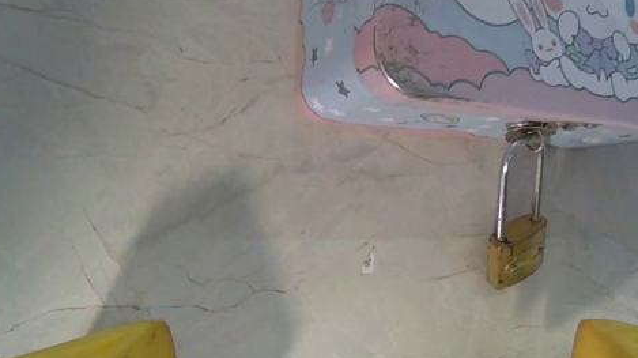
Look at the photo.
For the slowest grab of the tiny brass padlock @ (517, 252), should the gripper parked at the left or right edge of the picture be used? left
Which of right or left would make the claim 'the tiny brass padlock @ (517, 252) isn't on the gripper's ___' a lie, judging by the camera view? right
